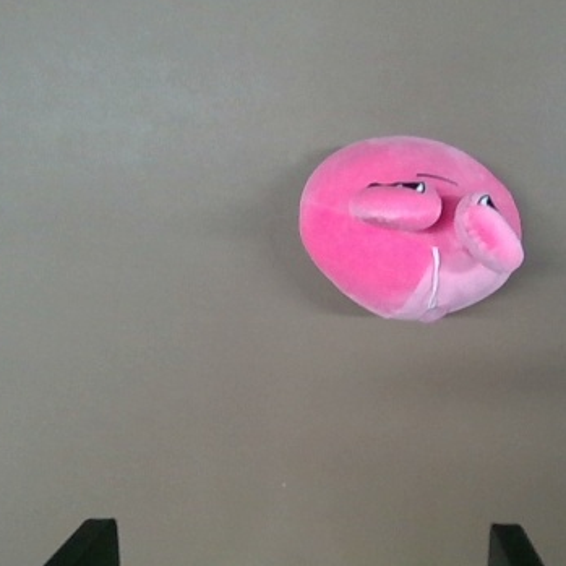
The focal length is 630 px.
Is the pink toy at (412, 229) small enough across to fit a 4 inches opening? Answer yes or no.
no

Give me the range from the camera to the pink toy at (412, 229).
16.5 inches

